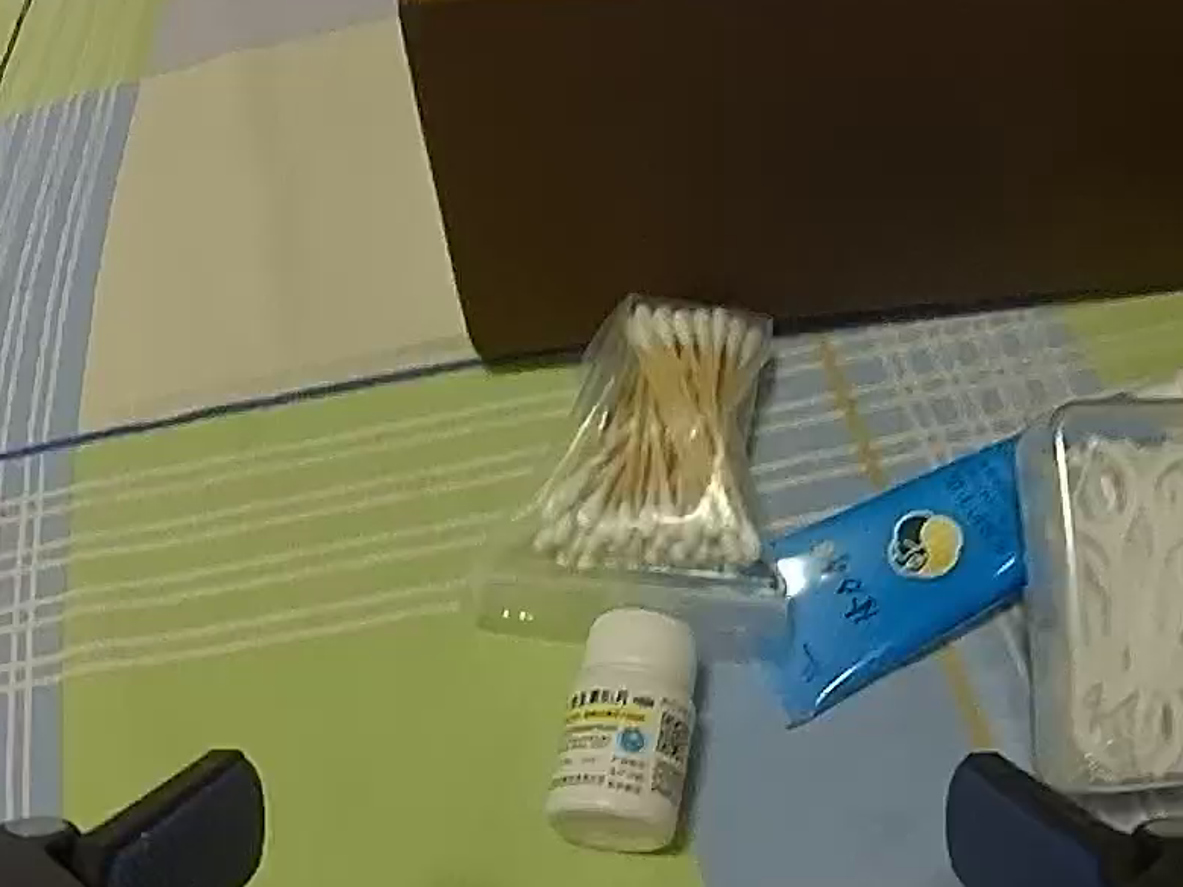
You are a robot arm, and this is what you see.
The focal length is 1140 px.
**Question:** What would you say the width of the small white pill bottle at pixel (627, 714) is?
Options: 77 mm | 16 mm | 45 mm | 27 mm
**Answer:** 27 mm

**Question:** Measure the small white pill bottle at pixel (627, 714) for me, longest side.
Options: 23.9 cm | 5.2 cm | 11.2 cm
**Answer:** 5.2 cm

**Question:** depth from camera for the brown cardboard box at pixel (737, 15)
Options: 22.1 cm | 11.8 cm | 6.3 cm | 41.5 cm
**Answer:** 22.1 cm

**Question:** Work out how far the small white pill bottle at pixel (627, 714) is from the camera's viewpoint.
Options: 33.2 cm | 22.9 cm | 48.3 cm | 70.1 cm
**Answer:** 22.9 cm

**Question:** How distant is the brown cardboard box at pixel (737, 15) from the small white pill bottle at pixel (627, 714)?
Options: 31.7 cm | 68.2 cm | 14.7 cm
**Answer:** 14.7 cm

